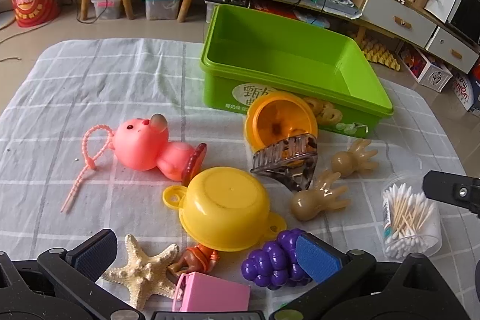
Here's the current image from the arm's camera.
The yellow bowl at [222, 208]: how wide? Roughly 7.4 cm.
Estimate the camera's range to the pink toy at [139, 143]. Roughly 23.9 cm.
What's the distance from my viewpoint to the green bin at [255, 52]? Roughly 43.0 cm.
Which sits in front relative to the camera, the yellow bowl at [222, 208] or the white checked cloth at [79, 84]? The yellow bowl.
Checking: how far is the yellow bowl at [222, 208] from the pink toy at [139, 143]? Roughly 9.3 cm.
